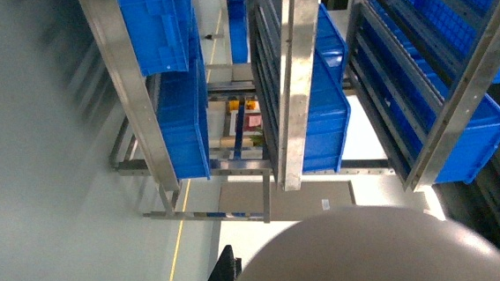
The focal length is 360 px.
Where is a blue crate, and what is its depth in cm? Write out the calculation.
Position in the image: (329, 107)
Edge pixels: (308, 110), (350, 115)
Span in pixels = sqrt((350 - 308)**2 + (115 - 110)**2) = 42 px
Actual span ~ 14.4 cm
Depth = focal length * actual span / span in pixels = 360 * 14.4 / 42 = 123.4 cm
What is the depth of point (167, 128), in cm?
139.5
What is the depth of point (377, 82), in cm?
180.1
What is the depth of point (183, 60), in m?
1.184
